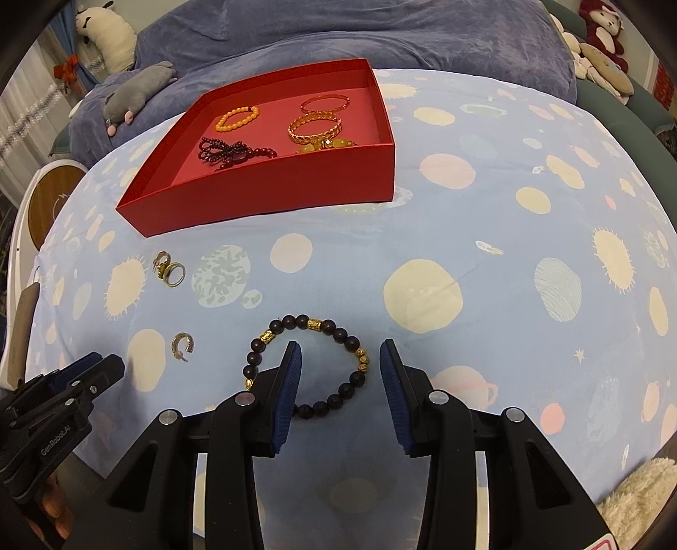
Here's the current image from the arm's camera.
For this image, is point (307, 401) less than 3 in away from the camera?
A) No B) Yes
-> A) No
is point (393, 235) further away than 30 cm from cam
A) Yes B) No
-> B) No
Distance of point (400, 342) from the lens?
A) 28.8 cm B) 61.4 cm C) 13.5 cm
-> C) 13.5 cm
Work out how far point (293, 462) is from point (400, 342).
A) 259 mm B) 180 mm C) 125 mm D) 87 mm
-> D) 87 mm
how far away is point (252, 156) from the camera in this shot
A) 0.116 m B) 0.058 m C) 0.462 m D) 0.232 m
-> D) 0.232 m
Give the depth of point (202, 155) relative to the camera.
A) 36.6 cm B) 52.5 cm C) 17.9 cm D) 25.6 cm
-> D) 25.6 cm
